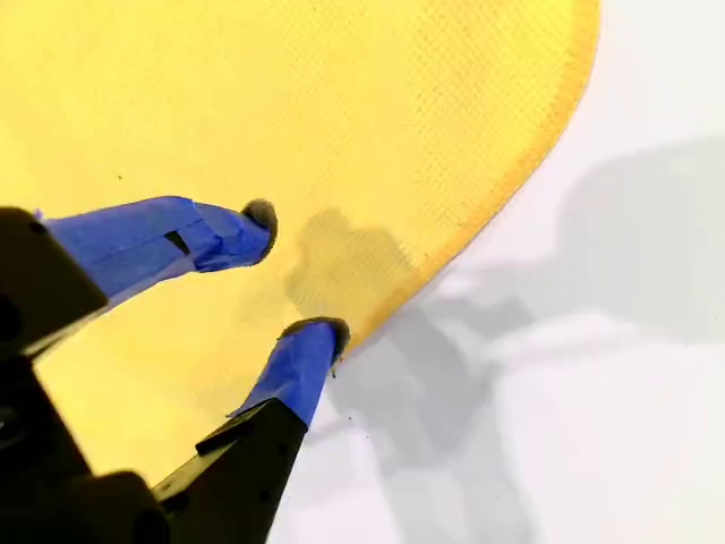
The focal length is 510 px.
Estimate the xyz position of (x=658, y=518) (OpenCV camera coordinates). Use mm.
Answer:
(91, 77, 159)

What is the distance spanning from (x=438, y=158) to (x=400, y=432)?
99 millimetres

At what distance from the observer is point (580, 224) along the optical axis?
5.88 inches

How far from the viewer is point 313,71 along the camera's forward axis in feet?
0.55

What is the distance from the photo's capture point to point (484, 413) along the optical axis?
0.572 ft

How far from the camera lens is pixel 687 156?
13.5cm

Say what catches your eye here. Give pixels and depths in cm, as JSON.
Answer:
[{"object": "hem", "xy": [548, 126], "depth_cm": 14.4}]

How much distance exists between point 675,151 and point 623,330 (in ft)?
0.17

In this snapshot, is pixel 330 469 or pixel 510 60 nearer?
pixel 510 60

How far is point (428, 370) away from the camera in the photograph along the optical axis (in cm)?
17.7

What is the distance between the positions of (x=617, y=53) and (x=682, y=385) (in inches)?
3.79

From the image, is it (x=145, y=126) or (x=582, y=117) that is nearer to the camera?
(x=582, y=117)

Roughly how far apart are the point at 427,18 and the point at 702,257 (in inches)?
4.01

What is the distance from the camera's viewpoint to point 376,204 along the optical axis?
170 mm

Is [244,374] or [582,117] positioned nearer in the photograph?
[582,117]

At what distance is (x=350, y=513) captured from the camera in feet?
0.67

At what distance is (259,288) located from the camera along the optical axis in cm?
19.9

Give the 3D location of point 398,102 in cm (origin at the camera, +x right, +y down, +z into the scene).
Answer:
(1.0, -5.2, 15.9)
